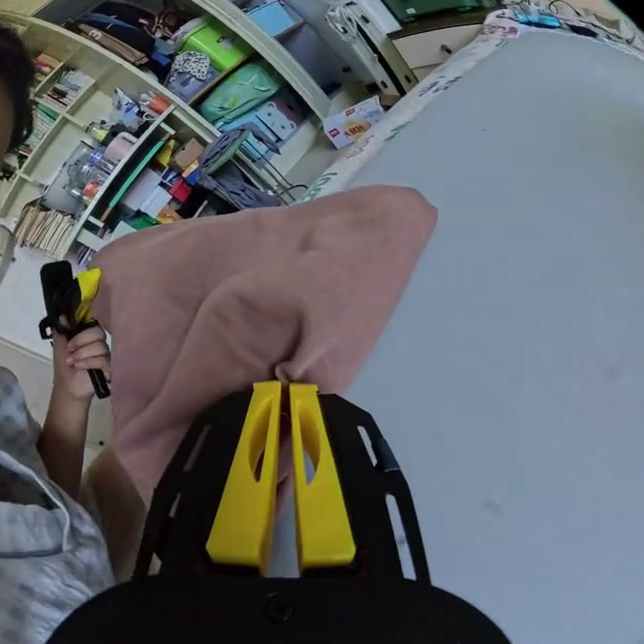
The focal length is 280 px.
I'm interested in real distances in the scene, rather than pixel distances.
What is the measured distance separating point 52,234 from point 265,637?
7.193 ft

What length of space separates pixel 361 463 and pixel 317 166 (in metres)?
2.07

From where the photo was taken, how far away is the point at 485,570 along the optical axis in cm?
8.8

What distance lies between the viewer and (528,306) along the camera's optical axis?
6.09 inches

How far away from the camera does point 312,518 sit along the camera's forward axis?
0.189 ft

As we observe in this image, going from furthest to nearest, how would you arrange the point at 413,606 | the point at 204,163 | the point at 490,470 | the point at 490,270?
the point at 204,163, the point at 490,270, the point at 490,470, the point at 413,606

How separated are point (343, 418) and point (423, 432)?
0.261ft

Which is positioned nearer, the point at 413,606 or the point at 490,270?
the point at 413,606

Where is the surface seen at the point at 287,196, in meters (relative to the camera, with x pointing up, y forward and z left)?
(0.838, 1.827, 0.205)

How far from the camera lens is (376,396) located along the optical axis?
0.589 ft

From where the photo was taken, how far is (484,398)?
0.14 meters

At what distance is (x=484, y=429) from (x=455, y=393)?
0.03 meters

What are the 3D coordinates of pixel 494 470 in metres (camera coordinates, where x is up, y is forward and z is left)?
(-0.068, 0.116, -0.090)

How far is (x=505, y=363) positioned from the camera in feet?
0.47

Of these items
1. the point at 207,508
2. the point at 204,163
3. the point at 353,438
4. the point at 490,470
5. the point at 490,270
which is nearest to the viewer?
the point at 207,508

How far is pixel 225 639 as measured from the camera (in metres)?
0.03

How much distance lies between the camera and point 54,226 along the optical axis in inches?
50.04

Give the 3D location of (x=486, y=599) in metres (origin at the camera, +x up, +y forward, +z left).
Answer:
(-0.120, 0.077, -0.085)

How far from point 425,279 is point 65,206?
236.4 centimetres

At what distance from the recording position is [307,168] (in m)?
1.89

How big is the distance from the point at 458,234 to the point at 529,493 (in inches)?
7.50

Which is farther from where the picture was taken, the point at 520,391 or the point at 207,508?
the point at 520,391

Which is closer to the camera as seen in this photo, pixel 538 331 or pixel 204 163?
pixel 538 331
